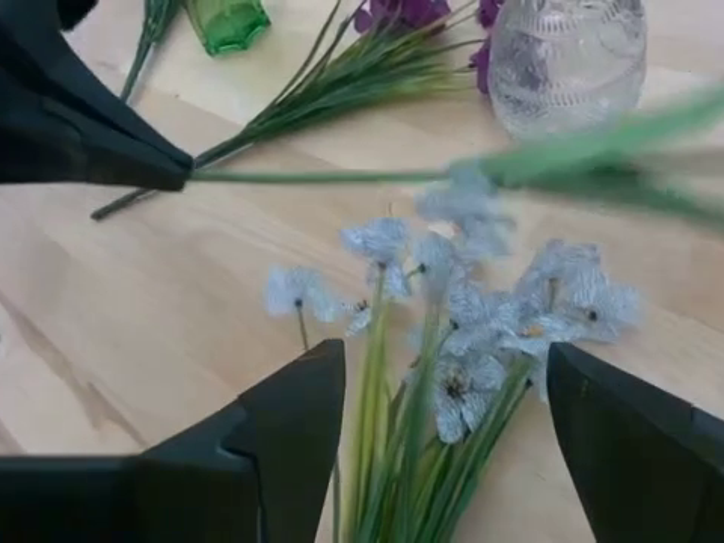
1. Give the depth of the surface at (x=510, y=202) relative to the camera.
26 centimetres
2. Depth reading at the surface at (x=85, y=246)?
35 centimetres
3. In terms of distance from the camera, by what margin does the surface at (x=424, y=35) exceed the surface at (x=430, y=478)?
11 centimetres
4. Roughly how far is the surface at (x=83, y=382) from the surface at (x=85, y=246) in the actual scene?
10 centimetres
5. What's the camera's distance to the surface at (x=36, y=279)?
35 centimetres
